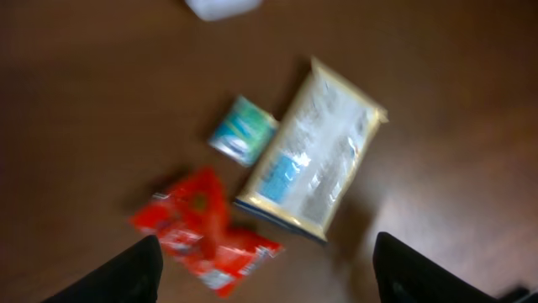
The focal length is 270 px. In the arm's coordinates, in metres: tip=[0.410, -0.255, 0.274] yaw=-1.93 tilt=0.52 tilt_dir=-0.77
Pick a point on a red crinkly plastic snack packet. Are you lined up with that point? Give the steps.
Red crinkly plastic snack packet: at (221, 252)
Spot straight below the gripper: (222, 179)
Error right in the image ≈ -0.004 m
Error up in the image ≈ -0.078 m
Image right, in the arm's axes = (cos(yaw), sin(yaw)) = (cos(-1.93), sin(-1.93)) = (-0.352, -0.936)
Image up, in the arm's axes = (-sin(yaw), cos(yaw)) = (0.936, -0.352)
Move = error right × image right + error up × image up = -0.004 × (-0.352, -0.936) + (-0.078) × (0.936, -0.352) = (-0.072, 0.031) m
Goal = tip + move = (0.410, -0.255) + (-0.072, 0.031) = (0.338, -0.224) m
Length of the move = √((-0.072)² + 0.031²) = 0.078 m
Lined up (within 0.02 m)? 0.078 ≥ 0.02, so no
